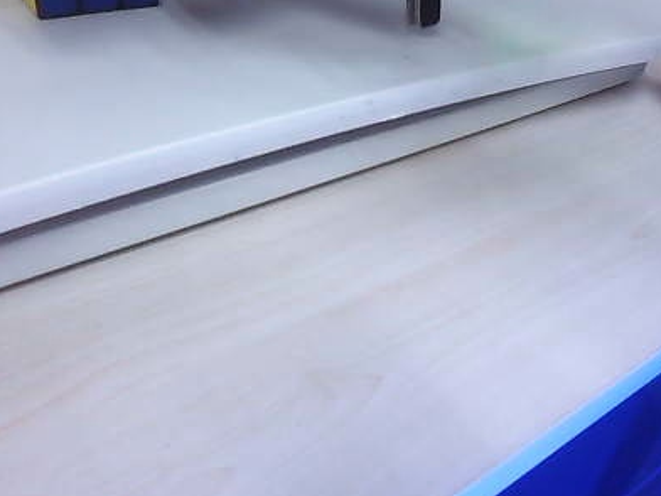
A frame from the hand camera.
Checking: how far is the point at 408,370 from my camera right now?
30.5 centimetres

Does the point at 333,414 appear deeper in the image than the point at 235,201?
No

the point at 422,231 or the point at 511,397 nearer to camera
The point at 511,397

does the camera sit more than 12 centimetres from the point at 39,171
Yes

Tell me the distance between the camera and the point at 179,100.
33.1 centimetres

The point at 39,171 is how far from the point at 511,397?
19.5 centimetres

